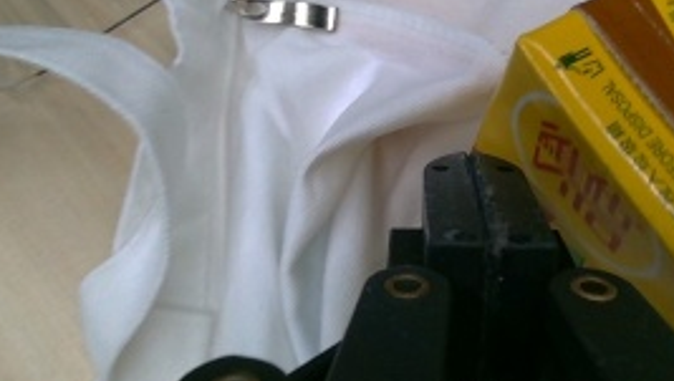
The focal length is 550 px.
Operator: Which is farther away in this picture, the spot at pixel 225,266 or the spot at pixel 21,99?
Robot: The spot at pixel 21,99
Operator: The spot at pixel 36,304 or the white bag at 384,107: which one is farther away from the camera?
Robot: The spot at pixel 36,304
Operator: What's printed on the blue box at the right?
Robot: The box at the right is yellow, not blue, and has red characters on it.
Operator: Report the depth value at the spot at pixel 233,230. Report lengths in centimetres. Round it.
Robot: Approximately 16cm
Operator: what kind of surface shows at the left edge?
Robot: light wood-look surface
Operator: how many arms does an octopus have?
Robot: eight
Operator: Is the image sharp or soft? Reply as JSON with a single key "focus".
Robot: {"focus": "soft"}
